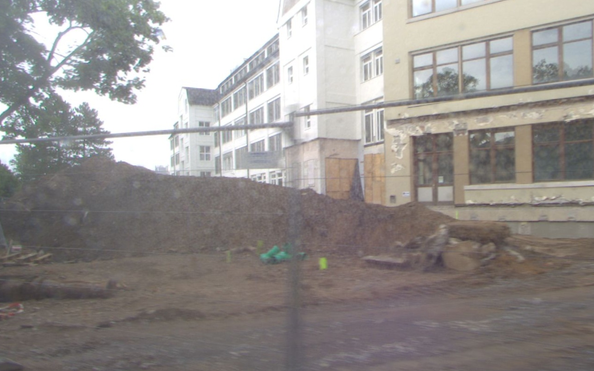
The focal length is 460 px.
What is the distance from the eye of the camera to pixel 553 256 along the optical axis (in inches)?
416

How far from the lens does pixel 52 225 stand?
17825 millimetres

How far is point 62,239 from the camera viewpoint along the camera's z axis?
1494cm

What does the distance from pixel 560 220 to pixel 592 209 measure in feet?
4.35

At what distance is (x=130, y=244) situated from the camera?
1356 centimetres

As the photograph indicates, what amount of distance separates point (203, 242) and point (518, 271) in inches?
337

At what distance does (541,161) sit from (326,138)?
16.4 meters

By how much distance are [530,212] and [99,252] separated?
1737 cm

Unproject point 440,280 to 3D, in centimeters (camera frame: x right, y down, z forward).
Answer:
(258, 165, 792)

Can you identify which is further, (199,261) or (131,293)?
(199,261)

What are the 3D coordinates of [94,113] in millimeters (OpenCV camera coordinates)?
(-30305, -10387, 73219)

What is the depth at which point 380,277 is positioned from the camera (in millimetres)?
8435

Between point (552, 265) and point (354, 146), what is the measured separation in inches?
1080

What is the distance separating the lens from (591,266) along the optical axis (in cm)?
918

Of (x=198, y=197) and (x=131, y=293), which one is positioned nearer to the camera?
(x=131, y=293)

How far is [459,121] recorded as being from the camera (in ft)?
71.8

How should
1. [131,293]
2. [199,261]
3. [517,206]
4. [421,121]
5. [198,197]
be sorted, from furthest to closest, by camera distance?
[421,121]
[517,206]
[198,197]
[199,261]
[131,293]

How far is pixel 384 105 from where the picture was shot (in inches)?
89.5

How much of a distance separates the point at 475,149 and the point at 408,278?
2727 cm

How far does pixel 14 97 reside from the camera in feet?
55.5

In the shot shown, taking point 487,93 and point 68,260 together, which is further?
point 68,260

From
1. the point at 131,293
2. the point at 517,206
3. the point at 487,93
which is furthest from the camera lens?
the point at 517,206

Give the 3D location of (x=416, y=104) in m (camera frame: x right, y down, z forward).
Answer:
(0.58, -0.38, 2.18)
